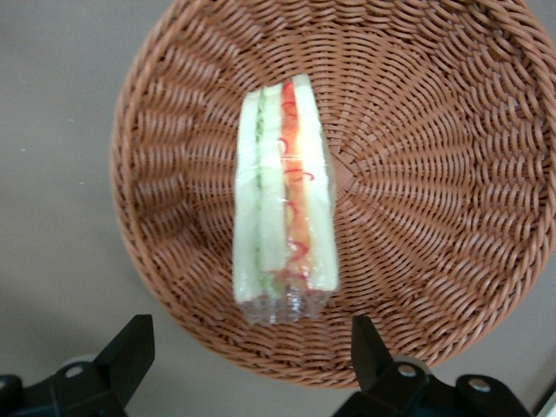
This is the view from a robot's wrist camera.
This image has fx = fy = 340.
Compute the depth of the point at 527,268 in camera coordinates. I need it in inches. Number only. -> 8.5
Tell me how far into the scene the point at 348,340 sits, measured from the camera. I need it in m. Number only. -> 0.256
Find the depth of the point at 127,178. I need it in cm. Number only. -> 21.9
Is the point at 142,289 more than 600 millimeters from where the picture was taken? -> No.
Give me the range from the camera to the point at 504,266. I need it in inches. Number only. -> 8.9
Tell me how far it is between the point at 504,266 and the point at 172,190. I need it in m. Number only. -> 0.239
